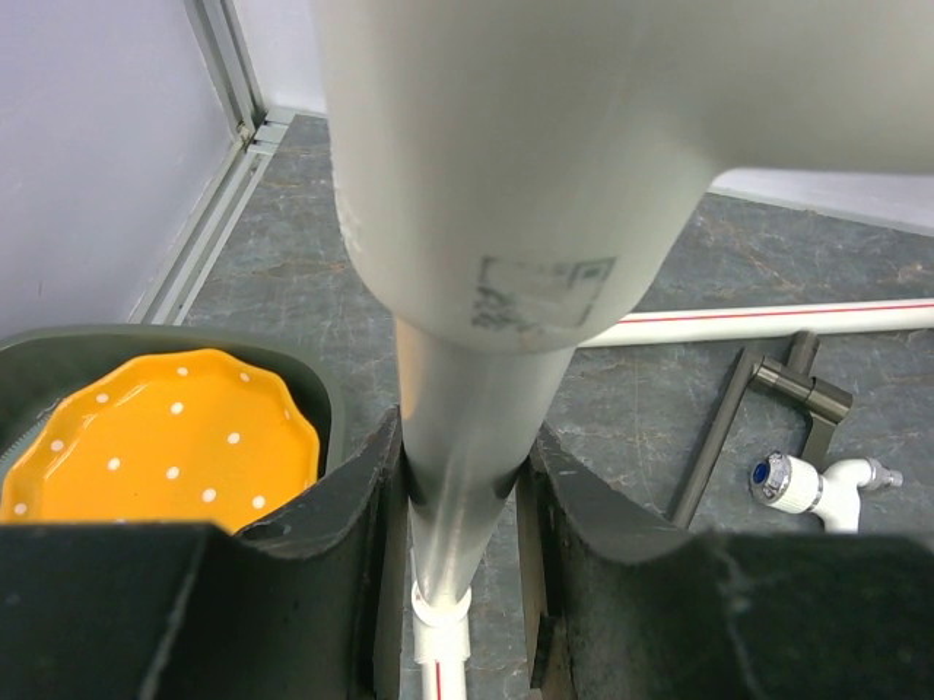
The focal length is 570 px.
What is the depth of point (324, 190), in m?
0.526
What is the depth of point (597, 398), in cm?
43.9
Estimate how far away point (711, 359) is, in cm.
46.2
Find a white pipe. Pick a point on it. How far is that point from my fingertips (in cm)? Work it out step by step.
Where the fingertips would meet: at (468, 424), depth: about 14.9 cm
White pipe: at (440, 626), depth: about 31.4 cm
Ahead = object depth - fingertip depth = 31.4 - 14.9 = 16.5 cm
Right of the fingertips: about -1.8 cm
Down from the fingertips: about 13.2 cm
Straight-line distance = sqrt(ahead^2 + right^2 + down^2) = sqrt(16.5^2 + (-1.8)^2 + 13.2^2) = 21.2 cm
